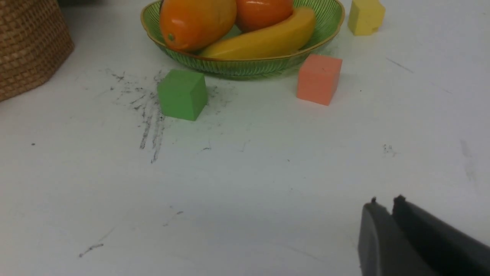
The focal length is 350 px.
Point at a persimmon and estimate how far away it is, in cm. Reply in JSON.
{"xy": [261, 13], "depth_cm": 41.7}
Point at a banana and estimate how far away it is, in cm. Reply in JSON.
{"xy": [276, 40], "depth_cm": 40.2}
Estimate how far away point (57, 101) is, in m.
0.37
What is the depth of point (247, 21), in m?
0.43
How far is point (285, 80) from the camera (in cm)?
39.7
